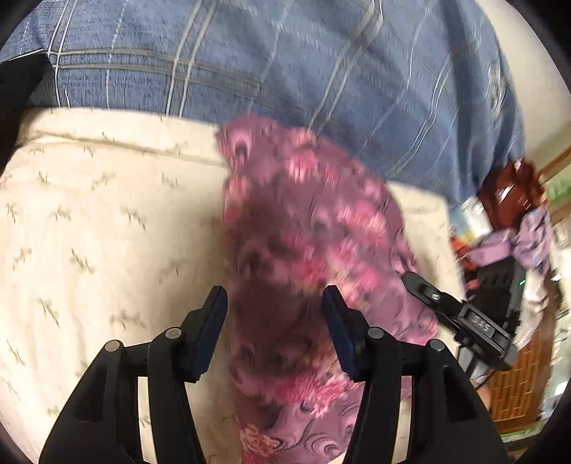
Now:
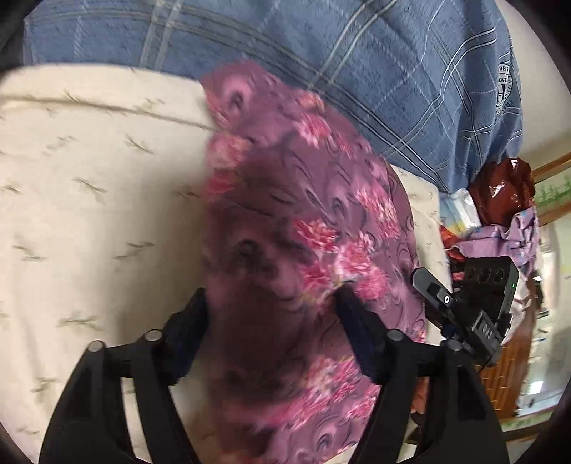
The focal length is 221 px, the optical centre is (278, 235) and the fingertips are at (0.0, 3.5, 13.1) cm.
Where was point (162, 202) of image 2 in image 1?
[194, 227]
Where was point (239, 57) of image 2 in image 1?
[247, 104]
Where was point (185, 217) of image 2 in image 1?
[213, 239]
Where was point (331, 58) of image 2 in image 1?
[327, 95]
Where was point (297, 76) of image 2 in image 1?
[296, 117]
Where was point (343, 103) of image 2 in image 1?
[341, 133]
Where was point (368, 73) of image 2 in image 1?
[361, 103]
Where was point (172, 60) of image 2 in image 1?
[191, 108]
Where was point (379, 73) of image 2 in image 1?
[371, 101]
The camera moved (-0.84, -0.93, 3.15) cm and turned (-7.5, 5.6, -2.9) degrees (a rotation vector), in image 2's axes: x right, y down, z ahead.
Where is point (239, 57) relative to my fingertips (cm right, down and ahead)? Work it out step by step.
In image 1: (247, 104)
Lens distortion: too large to triangulate
Depth by eye ≈ 15.1 cm
Right of the camera ≈ -3.6 cm
Down from the camera ≈ -16.3 cm
Offset = (right, down, depth) - fingertips = (-3.6, -16.3, 15.1) - (0.0, 3.5, 13.1) = (-3.6, -19.8, 2.0) cm
Between the fingers? no
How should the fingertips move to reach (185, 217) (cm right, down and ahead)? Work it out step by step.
In image 1: (213, 239)
Lens distortion: too large to triangulate
Depth by eye ≈ 12.0 cm
Right of the camera ≈ -5.4 cm
Down from the camera ≈ -1.0 cm
Offset = (right, down, depth) - fingertips = (-5.4, -1.0, 12.0) - (0.0, 3.5, 13.1) = (-5.4, -4.5, -1.1) cm
Between the fingers? no
